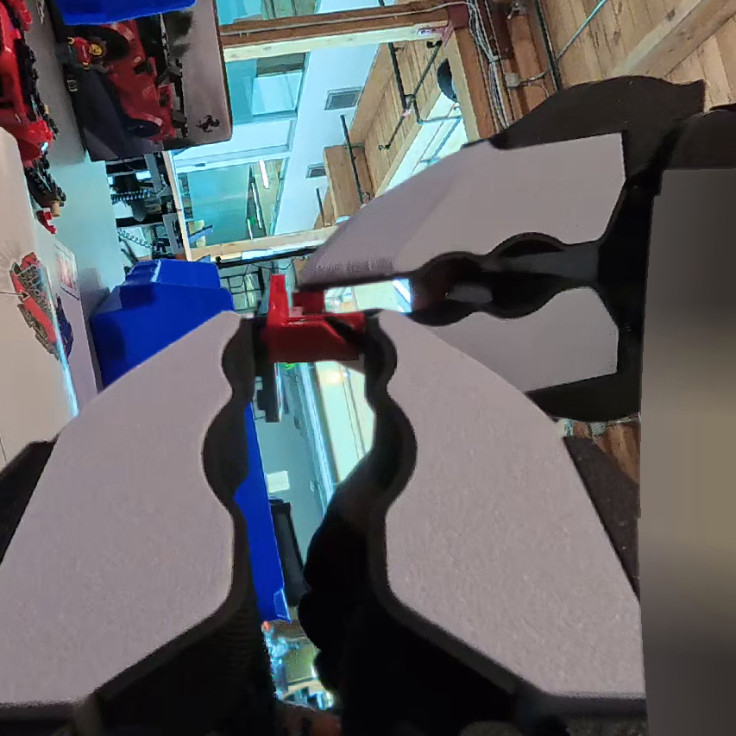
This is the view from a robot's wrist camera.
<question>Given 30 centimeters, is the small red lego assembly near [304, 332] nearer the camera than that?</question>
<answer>Yep</answer>
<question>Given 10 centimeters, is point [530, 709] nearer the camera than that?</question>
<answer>Yep</answer>
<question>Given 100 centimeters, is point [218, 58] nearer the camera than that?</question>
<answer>Yep</answer>
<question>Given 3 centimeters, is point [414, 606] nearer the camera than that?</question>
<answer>Nope</answer>
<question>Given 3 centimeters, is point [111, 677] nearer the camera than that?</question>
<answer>Nope</answer>
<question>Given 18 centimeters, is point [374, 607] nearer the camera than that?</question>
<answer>Yep</answer>
